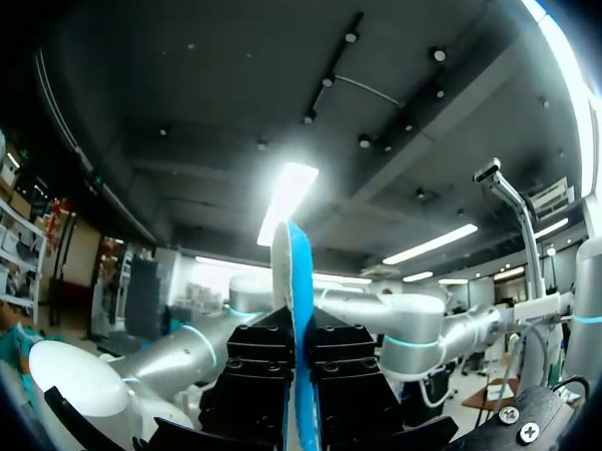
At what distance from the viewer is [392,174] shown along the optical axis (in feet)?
6.716

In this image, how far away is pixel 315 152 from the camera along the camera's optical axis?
232.5cm

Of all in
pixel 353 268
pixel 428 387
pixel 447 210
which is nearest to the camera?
pixel 428 387

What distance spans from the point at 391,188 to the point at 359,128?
111.0 centimetres

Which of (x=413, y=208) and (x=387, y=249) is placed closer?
(x=413, y=208)

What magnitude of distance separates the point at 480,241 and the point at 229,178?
17.535ft

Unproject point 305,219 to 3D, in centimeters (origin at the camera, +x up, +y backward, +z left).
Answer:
(11.2, -365.5, -8.7)

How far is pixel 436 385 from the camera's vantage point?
1.268 meters

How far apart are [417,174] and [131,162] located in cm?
412.1

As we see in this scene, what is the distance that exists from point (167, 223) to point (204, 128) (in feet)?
9.513

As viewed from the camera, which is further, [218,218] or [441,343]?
[218,218]

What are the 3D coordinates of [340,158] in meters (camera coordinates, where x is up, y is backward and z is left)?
(0.790, -2.361, -0.466)

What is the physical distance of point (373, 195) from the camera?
2.597 meters

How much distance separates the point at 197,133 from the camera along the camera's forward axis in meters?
2.126

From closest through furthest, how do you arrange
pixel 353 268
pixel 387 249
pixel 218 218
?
pixel 218 218, pixel 387 249, pixel 353 268

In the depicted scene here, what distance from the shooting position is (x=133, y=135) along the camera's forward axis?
2.019 meters

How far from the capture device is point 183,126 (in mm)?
2017

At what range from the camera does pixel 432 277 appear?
4.972 metres

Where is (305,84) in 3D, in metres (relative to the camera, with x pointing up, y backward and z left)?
(1.273, -1.596, -0.045)

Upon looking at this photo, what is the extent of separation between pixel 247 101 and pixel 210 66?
54.4 cm

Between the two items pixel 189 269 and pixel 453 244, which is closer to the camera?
pixel 453 244

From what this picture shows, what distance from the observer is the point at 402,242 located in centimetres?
392.2

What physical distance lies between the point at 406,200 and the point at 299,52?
8.207 feet
